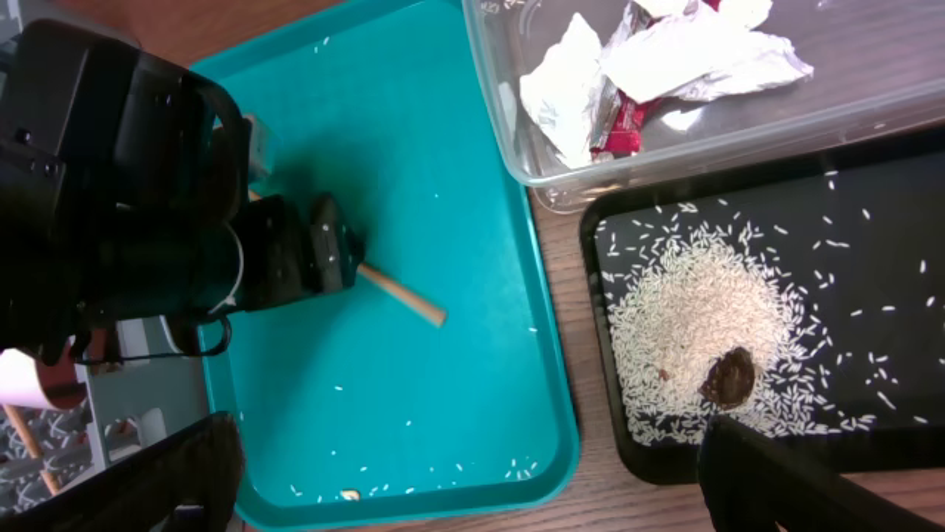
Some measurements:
### Should the TCP slide left or right to align with the black tray at (891, 169)?
right

### Are the gripper fingertips closer than 40 cm to the teal tray at (451, 401)?
Yep.

### Give the up/down error between the gripper's forward axis and the black tray at (891, 169), measured in the wrist camera view. Measure in cm.
0.1 up

